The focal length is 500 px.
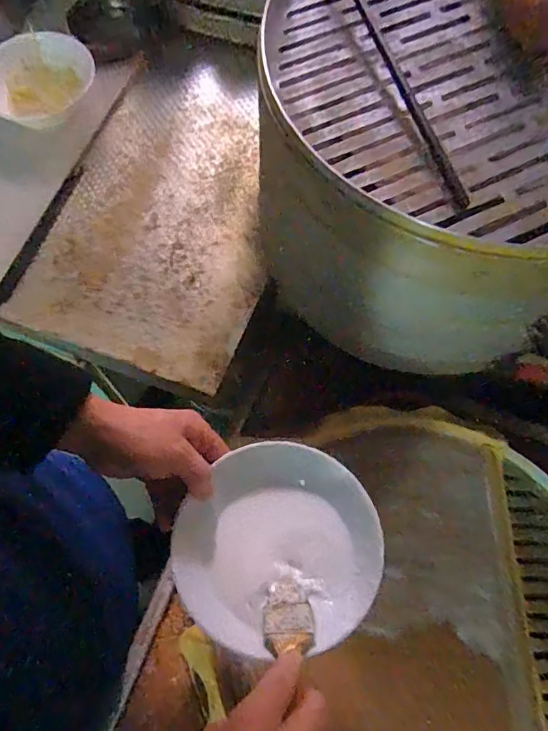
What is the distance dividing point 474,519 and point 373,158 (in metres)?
0.432

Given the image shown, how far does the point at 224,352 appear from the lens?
25.98 inches

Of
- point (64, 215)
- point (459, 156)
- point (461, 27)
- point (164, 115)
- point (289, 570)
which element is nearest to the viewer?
point (289, 570)

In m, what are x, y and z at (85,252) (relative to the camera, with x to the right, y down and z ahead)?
(-0.270, -0.155, 0.719)

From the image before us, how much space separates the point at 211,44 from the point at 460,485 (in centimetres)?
80.6

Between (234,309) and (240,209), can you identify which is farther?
(240,209)

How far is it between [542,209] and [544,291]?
0.239ft

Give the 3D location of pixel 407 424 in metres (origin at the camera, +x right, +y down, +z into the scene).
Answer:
(0.170, 0.080, 0.639)

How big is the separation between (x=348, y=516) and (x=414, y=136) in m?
0.361

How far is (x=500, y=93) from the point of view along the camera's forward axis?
0.523m

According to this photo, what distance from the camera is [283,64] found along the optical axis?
527 mm

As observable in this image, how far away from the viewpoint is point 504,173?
19.08 inches

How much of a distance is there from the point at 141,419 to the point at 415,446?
370mm

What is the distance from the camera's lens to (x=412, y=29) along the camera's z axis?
1.829 ft

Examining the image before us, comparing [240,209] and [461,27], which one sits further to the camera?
[240,209]

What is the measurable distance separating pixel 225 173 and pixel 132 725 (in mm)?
754

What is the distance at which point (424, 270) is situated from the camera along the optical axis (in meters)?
0.493

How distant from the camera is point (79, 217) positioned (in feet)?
2.420

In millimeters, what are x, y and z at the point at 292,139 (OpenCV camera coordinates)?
(15, -200, 471)

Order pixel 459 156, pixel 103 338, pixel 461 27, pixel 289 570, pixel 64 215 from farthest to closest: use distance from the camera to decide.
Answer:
pixel 64 215 → pixel 103 338 → pixel 461 27 → pixel 459 156 → pixel 289 570

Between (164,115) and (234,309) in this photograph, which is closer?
(234,309)

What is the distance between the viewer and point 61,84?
0.780 meters

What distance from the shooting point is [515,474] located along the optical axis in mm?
633
